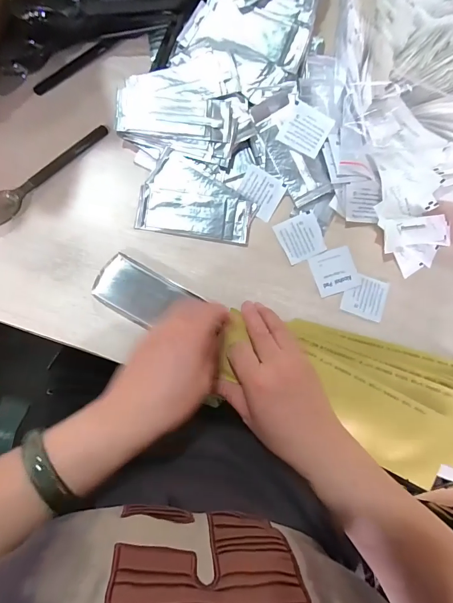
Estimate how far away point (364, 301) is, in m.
0.39
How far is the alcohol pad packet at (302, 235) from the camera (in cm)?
39.1
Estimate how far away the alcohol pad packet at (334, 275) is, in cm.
39.1
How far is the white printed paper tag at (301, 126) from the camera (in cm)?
38.4
